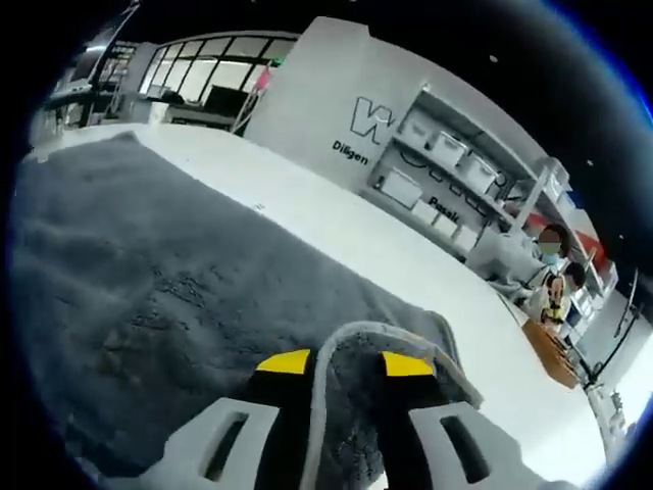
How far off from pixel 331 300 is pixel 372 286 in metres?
0.077

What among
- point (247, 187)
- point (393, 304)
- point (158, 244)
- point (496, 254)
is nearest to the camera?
point (158, 244)

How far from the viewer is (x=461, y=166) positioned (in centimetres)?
170.7

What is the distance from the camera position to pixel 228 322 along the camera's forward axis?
12.1 centimetres

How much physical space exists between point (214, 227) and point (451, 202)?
260.2 centimetres

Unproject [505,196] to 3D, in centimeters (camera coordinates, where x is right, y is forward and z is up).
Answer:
(207.8, 201.6, 72.3)

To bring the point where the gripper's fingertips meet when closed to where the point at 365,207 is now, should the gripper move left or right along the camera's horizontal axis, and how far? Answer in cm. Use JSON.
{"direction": "right", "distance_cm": 8.2}

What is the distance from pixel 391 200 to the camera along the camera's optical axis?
1898mm

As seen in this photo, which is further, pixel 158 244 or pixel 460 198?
pixel 460 198

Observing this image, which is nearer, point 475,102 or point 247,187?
point 247,187

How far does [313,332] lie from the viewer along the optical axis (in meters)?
0.152

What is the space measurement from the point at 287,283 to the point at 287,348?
66mm

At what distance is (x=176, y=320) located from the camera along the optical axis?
99 mm

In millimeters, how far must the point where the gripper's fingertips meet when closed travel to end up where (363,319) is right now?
65

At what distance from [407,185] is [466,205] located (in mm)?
912

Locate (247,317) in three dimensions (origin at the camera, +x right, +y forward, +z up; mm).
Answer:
(-61, 132, -43)

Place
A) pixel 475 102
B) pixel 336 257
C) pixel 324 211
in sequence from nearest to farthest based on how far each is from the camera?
pixel 336 257, pixel 324 211, pixel 475 102

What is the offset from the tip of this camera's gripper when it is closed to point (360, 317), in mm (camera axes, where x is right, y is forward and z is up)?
(9, 63, -2)

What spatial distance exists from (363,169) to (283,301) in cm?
244.3

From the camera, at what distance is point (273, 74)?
1926 mm

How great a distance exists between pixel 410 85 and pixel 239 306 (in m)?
2.811

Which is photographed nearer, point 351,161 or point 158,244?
point 158,244

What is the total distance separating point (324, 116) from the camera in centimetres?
217.9

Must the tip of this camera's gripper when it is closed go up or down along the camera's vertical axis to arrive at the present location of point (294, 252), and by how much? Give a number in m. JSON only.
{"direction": "up", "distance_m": 0.058}

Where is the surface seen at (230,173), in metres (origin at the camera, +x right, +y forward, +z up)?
(-0.215, 0.369, 0.162)

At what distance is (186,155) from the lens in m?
0.341

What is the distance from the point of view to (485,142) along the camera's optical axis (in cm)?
161.9
